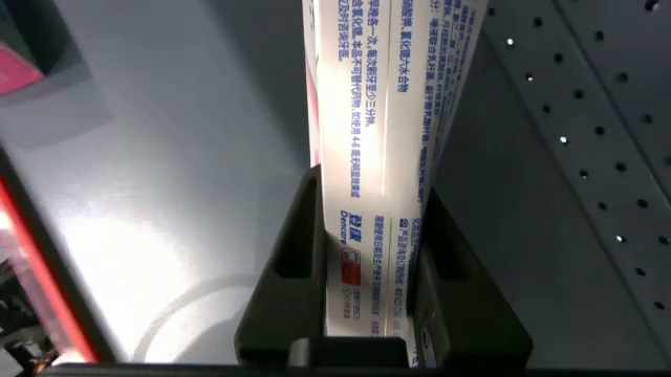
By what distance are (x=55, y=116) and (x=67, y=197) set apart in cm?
4.4

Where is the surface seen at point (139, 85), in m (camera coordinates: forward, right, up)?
(0.191, -0.110, 0.058)

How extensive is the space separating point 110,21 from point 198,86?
6.0 cm

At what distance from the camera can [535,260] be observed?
0.760 ft

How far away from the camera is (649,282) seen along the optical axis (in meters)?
0.229

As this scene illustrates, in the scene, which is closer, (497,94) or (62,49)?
(62,49)

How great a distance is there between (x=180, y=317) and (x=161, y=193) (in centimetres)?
6.9

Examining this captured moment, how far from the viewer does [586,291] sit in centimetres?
23.9

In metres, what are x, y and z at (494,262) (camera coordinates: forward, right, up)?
(0.226, 0.105, -0.049)

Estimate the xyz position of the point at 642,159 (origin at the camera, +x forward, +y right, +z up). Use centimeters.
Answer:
(19.3, 17.4, 1.6)

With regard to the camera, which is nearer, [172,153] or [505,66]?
[172,153]

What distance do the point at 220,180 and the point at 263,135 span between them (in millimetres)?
36

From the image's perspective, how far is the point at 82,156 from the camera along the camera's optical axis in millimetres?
182

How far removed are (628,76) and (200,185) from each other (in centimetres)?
23.5

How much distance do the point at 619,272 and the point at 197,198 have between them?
291mm

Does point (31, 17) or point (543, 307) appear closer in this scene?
point (31, 17)

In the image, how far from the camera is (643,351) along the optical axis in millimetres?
245

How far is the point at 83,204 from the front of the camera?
0.181 m

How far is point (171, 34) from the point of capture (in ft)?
0.646

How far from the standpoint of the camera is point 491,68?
0.763 feet

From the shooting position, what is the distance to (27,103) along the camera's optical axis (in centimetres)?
17.8
